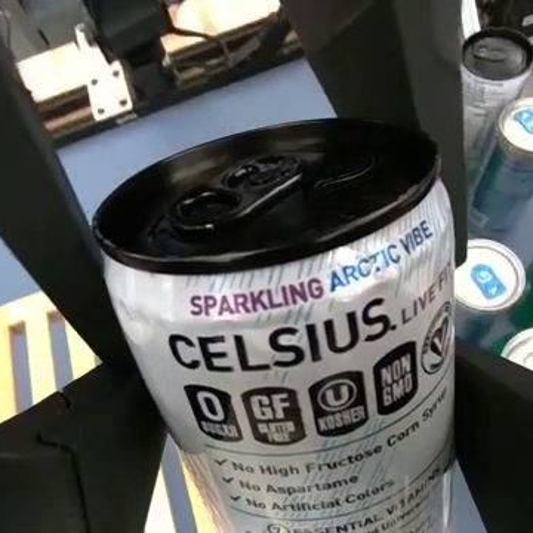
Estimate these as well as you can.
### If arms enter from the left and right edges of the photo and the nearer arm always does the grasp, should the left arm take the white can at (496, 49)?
no

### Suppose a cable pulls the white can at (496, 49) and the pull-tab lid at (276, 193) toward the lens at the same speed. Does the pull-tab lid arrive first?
yes

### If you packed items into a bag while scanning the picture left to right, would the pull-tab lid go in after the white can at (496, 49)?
no

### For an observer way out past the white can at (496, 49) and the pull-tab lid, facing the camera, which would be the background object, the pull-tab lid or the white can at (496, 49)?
the pull-tab lid

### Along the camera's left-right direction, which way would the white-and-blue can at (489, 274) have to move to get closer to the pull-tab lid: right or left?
left

